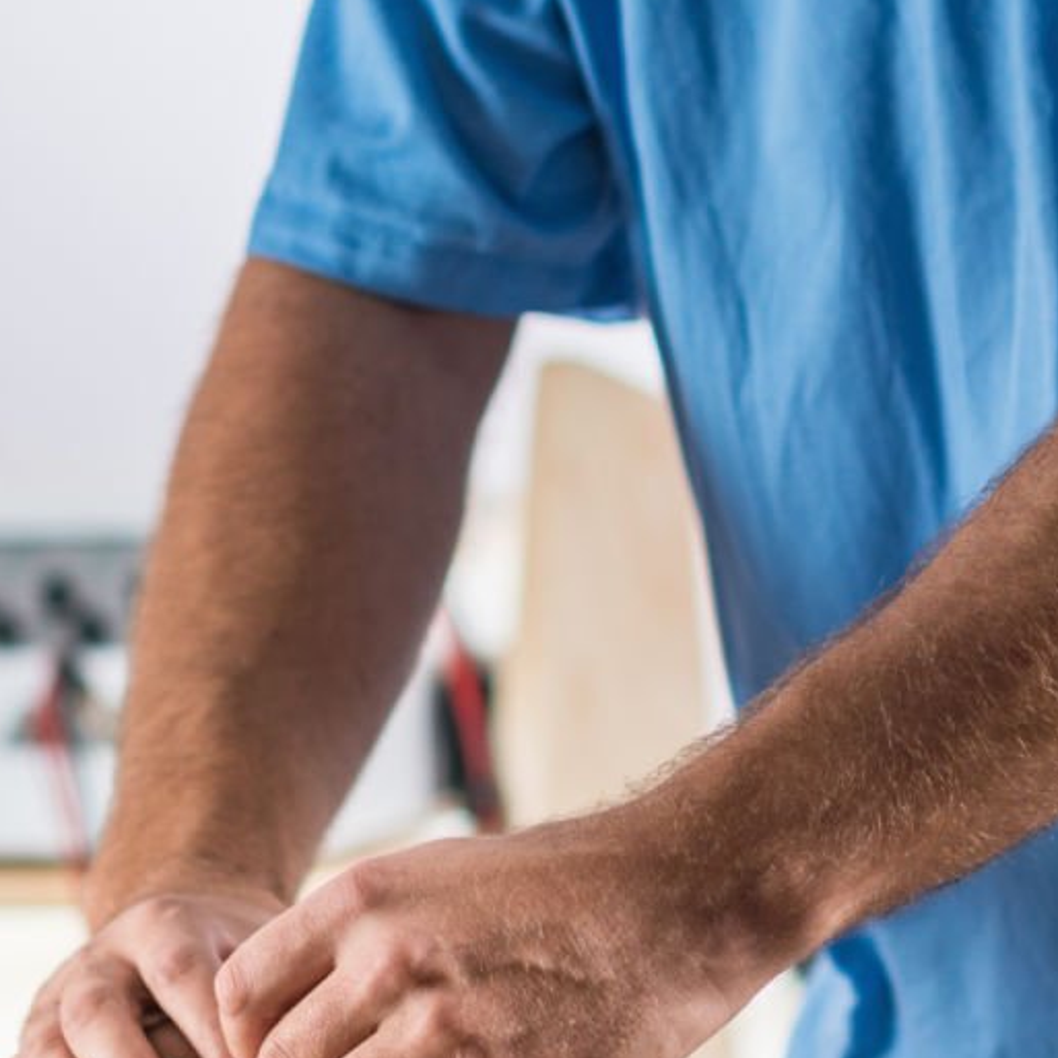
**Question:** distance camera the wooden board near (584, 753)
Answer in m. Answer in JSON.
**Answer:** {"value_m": 2.008}

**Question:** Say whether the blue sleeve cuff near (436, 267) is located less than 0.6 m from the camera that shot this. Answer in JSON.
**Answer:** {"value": false}

